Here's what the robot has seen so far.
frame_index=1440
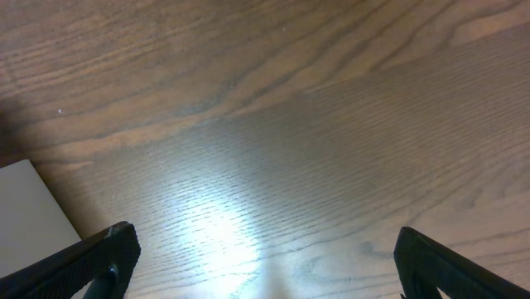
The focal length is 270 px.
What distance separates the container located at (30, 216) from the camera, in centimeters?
approx. 23.2 centimetres

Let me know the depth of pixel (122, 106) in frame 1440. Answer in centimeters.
approx. 24.8 centimetres

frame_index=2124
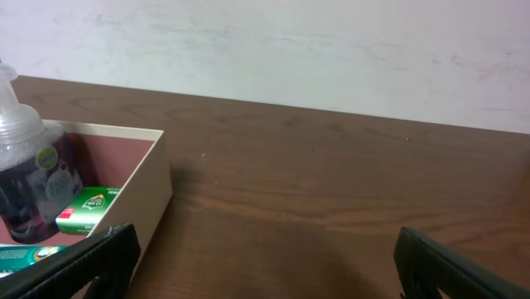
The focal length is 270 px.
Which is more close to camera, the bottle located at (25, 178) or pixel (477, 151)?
the bottle located at (25, 178)

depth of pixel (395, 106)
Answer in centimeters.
approx. 56.9 centimetres

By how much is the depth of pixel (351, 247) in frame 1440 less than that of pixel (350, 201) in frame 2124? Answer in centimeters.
5.2 centimetres

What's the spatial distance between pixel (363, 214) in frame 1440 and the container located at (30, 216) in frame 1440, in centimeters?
approx. 32.1 centimetres

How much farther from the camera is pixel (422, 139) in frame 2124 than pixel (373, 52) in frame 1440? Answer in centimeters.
27.2 centimetres

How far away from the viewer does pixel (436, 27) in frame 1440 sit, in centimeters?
approx. 24.8 centimetres

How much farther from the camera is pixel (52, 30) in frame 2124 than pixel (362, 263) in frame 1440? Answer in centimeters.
26.6 centimetres

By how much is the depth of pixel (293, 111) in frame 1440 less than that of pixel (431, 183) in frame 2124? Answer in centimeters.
14.3 centimetres

